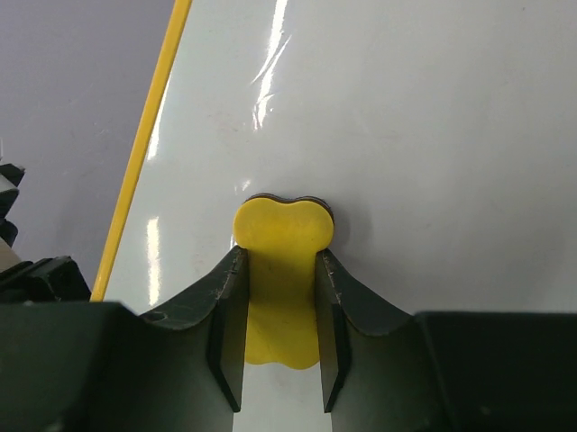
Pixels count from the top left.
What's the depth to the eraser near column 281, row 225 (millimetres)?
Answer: 129 mm
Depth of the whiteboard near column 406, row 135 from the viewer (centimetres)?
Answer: 14.6 cm
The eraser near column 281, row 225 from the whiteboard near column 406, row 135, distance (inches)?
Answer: 2.6 in
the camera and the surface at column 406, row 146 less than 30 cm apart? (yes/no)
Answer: Yes
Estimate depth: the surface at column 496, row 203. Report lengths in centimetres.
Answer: 14.3 cm
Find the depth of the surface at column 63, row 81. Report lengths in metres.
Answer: 0.378 m
